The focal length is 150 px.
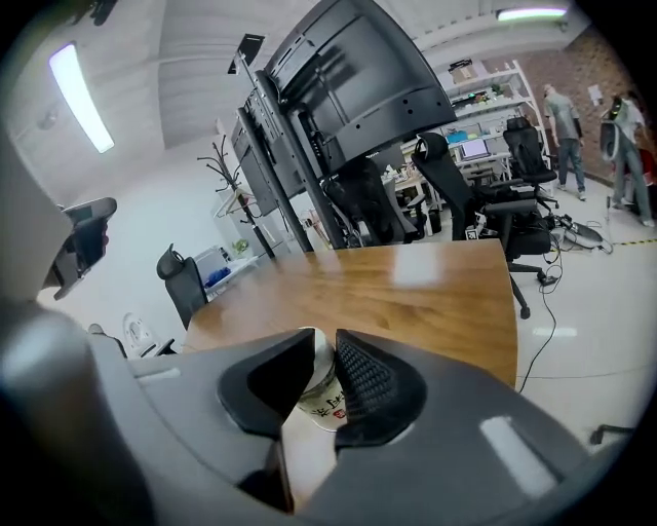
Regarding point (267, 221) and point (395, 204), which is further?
point (267, 221)

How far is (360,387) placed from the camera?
0.234 feet

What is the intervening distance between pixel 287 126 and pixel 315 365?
23.34 inches

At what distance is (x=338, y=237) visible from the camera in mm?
534

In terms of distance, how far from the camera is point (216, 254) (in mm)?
1074

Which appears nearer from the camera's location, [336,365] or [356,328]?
[336,365]

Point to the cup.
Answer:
[320,396]

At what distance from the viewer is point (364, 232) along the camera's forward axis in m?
1.026

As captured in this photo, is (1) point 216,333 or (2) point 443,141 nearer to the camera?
(1) point 216,333

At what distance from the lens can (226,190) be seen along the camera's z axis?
52.23 inches

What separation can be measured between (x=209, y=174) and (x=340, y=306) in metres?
2.554

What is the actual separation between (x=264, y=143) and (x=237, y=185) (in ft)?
1.900

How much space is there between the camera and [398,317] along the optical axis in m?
0.177

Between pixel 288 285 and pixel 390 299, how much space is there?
300 millimetres

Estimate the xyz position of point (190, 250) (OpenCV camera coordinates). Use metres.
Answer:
(-1.702, -0.086, 1.537)

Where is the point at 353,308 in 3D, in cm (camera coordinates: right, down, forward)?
(4.0, 8.0, 23.2)

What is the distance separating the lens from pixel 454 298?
0.157 meters

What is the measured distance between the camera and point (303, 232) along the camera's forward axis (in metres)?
0.666
